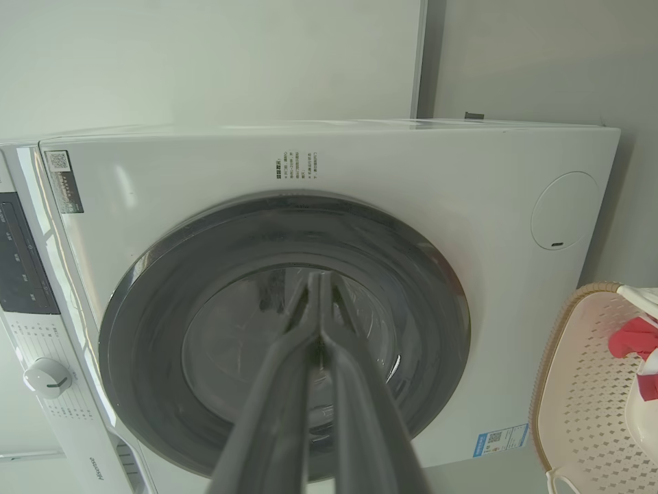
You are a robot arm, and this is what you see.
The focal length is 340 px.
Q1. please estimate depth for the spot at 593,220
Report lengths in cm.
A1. about 47.1 centimeters

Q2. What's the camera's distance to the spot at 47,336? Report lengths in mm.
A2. about 470 millimeters

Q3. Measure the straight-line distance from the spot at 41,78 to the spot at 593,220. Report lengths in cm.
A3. about 122.8 centimeters

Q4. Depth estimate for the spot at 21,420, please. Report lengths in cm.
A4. about 121.3 centimeters

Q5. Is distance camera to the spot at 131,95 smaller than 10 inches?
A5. nope

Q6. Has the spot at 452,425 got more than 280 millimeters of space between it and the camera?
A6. yep

